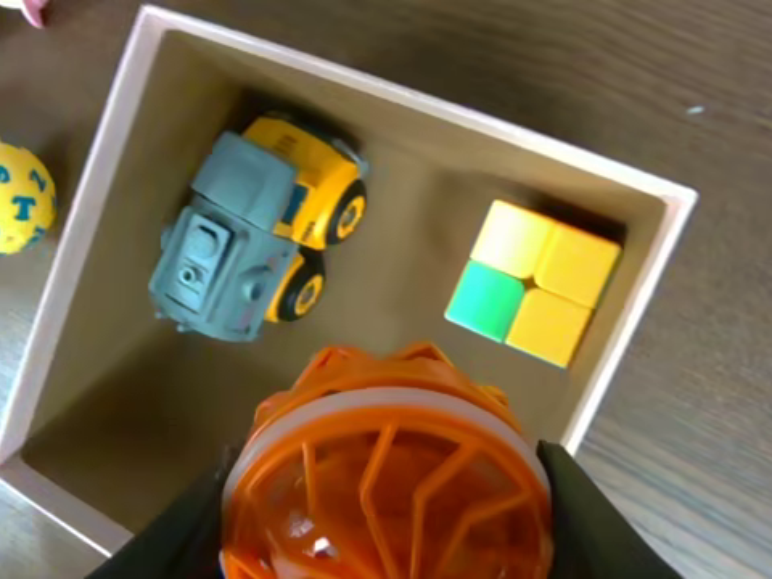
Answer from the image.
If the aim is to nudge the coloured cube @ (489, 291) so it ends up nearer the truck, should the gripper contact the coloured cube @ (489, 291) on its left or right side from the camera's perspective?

right

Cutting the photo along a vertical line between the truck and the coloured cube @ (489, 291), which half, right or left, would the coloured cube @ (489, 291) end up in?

right

